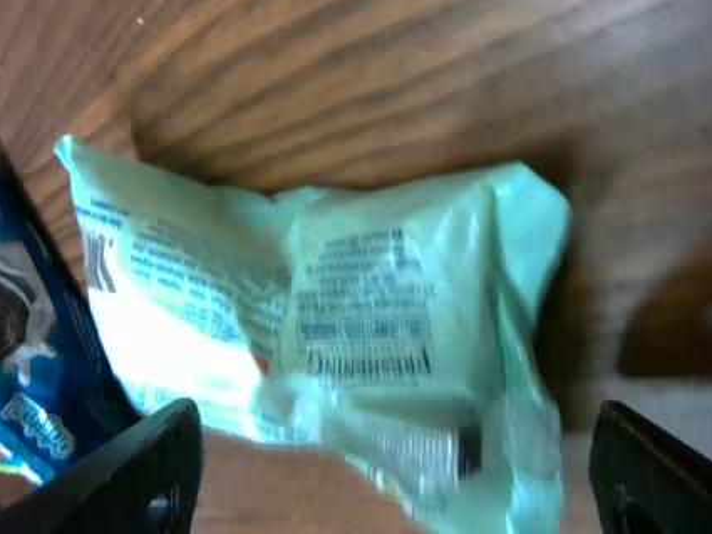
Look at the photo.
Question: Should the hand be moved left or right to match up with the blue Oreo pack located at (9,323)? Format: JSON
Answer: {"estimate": "left"}

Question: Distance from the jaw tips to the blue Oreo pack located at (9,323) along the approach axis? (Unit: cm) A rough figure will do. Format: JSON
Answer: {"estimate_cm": 9}

